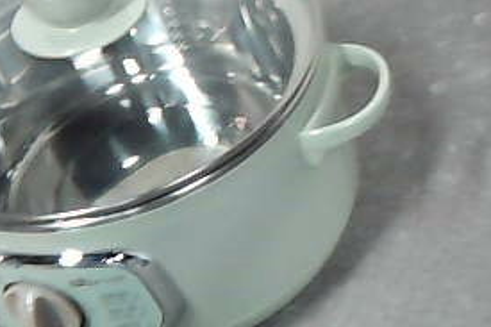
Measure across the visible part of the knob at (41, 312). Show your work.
Real span: about 3.6 cm
Edge pixels: (9, 312), (81, 312)
Span in the image = 81 - 9 = 72 px
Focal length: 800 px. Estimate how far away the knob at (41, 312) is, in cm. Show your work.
Distance = focal length * real span / span in the image = 800 * 3.6 / 72 = 40.0 cm
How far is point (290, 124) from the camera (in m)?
0.391
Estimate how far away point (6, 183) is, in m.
0.491
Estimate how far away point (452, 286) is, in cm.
47.4
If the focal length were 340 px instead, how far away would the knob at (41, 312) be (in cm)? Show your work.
Distance = focal length * real span / span in the image = 340 * 3.6 / 72 = 17.0 cm
